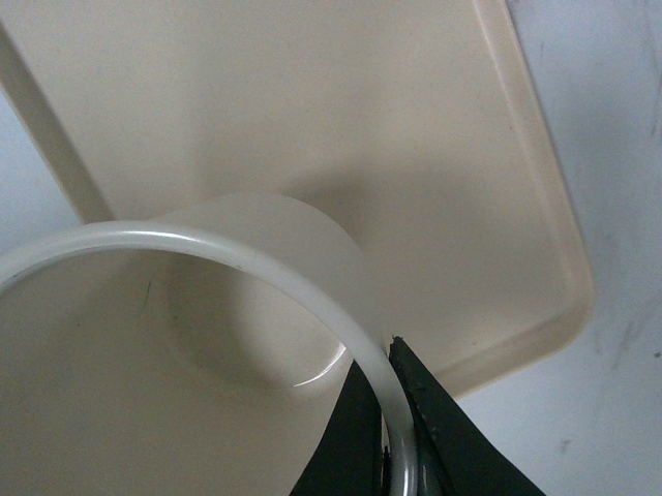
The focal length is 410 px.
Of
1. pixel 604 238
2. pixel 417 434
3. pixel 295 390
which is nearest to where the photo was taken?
pixel 417 434

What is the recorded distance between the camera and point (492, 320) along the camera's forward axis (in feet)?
0.751

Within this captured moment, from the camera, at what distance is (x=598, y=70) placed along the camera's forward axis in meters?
0.212

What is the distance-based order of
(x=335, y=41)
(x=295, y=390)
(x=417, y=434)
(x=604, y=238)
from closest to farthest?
(x=417, y=434) < (x=295, y=390) < (x=335, y=41) < (x=604, y=238)

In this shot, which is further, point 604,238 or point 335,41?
point 604,238

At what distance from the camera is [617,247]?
0.747 feet

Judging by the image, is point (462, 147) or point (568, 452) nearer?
point (462, 147)

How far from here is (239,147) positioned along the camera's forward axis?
205 millimetres

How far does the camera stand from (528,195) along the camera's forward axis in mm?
219

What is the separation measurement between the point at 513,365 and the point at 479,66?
0.530ft

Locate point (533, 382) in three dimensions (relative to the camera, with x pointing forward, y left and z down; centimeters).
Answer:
(23.8, -11.7, 7.6)

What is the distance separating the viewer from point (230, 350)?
0.180 m

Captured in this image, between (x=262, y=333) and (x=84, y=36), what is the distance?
163 mm

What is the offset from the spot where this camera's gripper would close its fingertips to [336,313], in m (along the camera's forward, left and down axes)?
(-0.030, 0.007, -0.012)

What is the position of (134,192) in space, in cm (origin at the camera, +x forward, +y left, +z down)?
(20.5, 9.8, -3.0)

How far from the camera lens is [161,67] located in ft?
0.650

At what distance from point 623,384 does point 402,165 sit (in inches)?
7.30

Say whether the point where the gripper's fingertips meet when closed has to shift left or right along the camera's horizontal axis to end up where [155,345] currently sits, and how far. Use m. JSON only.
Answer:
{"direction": "left", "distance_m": 0.077}

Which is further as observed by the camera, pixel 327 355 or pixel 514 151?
pixel 514 151

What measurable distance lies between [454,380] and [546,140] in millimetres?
138

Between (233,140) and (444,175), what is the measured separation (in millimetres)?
109

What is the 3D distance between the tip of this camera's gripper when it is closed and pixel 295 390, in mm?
92

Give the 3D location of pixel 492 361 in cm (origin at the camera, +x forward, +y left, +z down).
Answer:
(22.8, -9.0, 6.0)

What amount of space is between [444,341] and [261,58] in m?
0.177

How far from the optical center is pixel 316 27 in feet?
0.656

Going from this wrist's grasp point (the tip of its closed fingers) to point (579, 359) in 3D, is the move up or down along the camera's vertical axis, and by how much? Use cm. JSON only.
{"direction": "down", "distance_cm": 3.9}

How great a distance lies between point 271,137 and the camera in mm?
206
